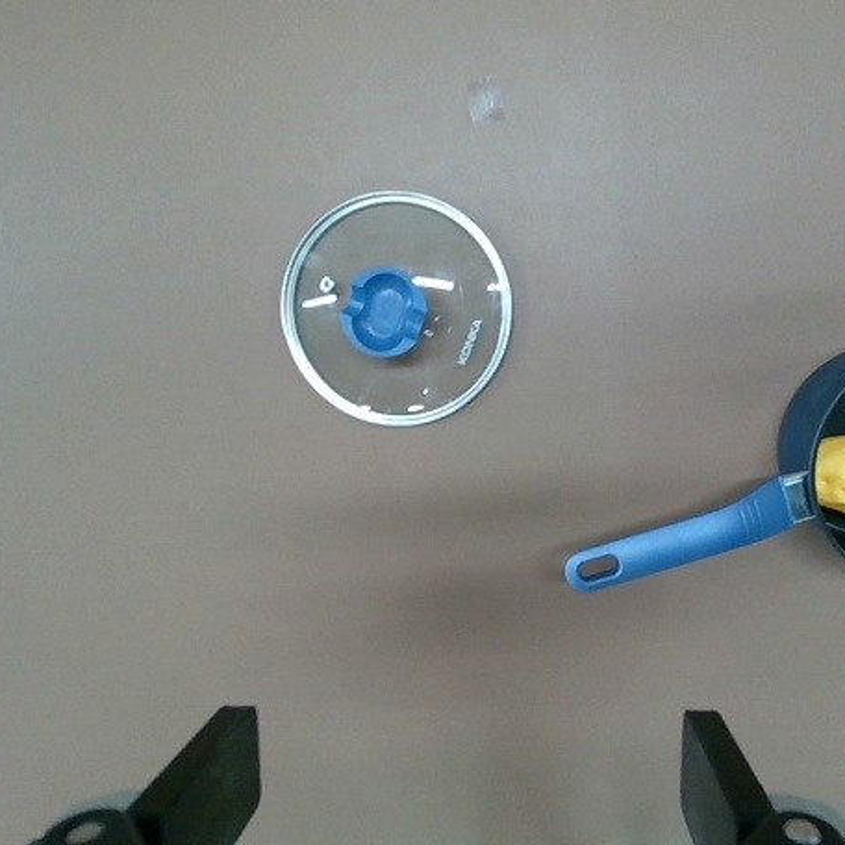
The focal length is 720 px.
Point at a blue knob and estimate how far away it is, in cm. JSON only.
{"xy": [384, 315], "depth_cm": 49.3}
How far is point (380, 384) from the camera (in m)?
0.549
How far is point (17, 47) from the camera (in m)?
0.504
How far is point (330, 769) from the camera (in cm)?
61.3
